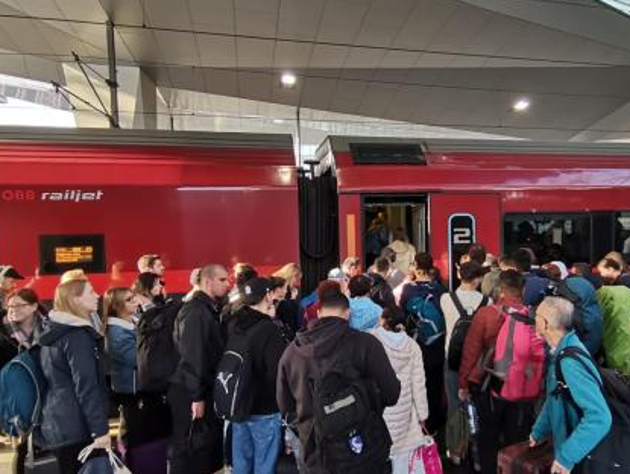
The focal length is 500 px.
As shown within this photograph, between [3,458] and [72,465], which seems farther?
[3,458]

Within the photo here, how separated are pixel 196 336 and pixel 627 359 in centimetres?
317

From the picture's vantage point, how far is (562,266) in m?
4.60

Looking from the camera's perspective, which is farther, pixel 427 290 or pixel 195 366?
pixel 427 290

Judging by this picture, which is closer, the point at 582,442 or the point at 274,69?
the point at 582,442

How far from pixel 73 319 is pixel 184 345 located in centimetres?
66

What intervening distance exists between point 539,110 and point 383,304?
54.9ft

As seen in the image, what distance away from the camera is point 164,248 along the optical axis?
625cm

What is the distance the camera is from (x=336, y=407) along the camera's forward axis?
2.20m

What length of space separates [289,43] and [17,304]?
411 inches

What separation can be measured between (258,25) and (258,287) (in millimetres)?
9746

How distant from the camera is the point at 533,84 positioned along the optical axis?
1510 cm

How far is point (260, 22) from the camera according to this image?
11264 mm

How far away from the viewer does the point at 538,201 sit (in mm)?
7044

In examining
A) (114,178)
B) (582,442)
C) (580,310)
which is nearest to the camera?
(582,442)

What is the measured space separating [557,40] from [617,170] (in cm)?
642

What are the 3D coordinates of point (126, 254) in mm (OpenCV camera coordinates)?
(-2212, 212, 6164)

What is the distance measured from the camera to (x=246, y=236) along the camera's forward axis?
20.9 ft

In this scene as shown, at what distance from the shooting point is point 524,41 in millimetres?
12161

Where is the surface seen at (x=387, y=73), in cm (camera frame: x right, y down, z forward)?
(215, -474, 1438)

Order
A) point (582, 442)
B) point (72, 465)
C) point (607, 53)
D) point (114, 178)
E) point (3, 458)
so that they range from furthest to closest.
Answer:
point (607, 53) > point (114, 178) > point (3, 458) > point (72, 465) > point (582, 442)

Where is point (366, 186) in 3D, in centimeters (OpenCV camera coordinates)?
(70, -67, 654)

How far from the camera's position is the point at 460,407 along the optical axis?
12.5 ft
